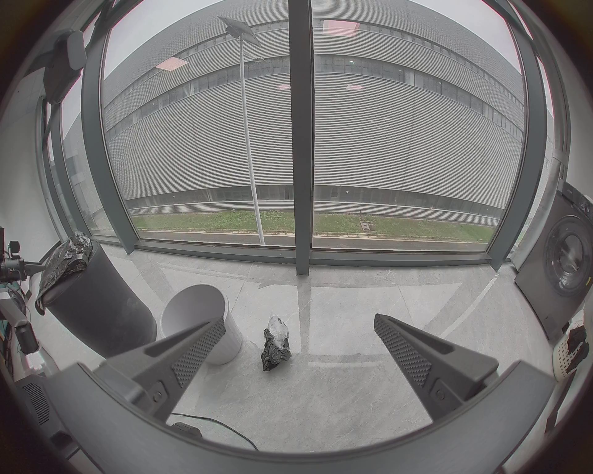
range to the spot at (x=228, y=200) (inches) = 32.2
the spot at (x=335, y=339) depth from viewpoint (inches) = 21.1
proximity winner the spot at (x=181, y=272) vs the spot at (x=274, y=122) = spot at (x=274, y=122)
camera-to-spot at (x=409, y=137) distance (inches) = 21.4
